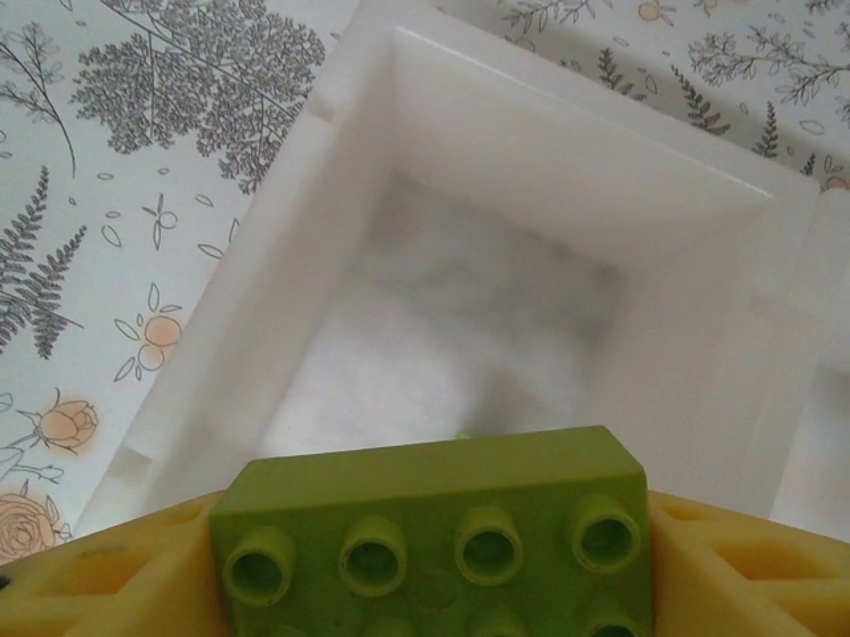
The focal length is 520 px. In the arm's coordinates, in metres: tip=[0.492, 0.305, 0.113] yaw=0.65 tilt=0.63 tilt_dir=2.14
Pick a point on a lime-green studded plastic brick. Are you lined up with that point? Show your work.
Lime-green studded plastic brick: at (509, 536)
Spot straight below the gripper: (435, 515)
Error right in the picture ≈ 0.008 m
Error up in the picture ≈ 0.001 m
Picture right, in the arm's axes = (cos(yaw), sin(yaw)) = (cos(0.65), sin(0.65)) = (0.796, 0.605)
Picture up, in the arm's axes = (-sin(yaw), cos(yaw)) = (-0.605, 0.796)
Move = error right × picture right + error up × picture up = 0.008 × (0.796, 0.605) + 0.001 × (-0.605, 0.796) = (0.006, 0.006) m
Goal = tip + move = (0.492, 0.305) + (0.006, 0.006) = (0.498, 0.311) m
Length of the move = √(0.006² + 0.006²) = 0.008 m
Lined up (within 0.02 m)? 0.008 < 0.02, so yes
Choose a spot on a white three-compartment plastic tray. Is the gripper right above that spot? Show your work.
White three-compartment plastic tray: at (432, 120)
Spot straight below the gripper: (435, 515)
Error right in the picture ≈ 0.003 m
Error up in the picture ≈ 0.100 m
Picture right, in the arm's axes = (cos(yaw), sin(yaw)) = (cos(0.65), sin(0.65)) = (0.796, 0.605)
Picture up, in the arm's axes = (-sin(yaw), cos(yaw)) = (-0.605, 0.796)
Move = error right × picture right + error up × picture up = 0.003 × (0.796, 0.605) + 0.100 × (-0.605, 0.796) = (-0.058, 0.081) m
Goal = tip + move = (0.492, 0.305) + (-0.058, 0.081) = (0.434, 0.386) m
Length of the move = √((-0.058)² + 0.081²) = 0.100 m
Lined up (within 0.02 m)? 0.100 ≥ 0.02, so no
